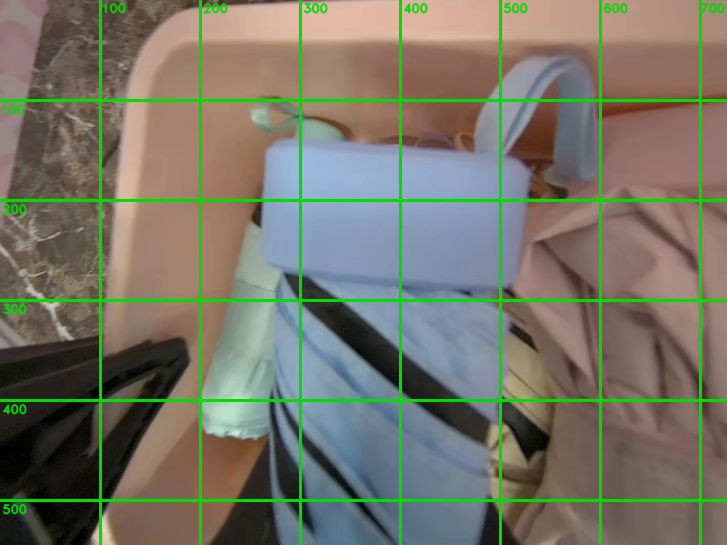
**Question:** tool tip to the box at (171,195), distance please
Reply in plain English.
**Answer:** About 11.6 cm straight-line.

